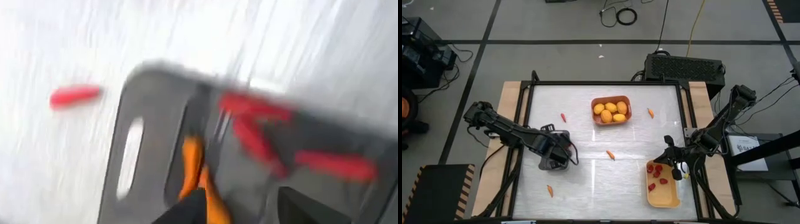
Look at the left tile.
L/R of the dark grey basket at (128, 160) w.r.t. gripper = left
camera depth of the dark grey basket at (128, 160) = 26.3 cm
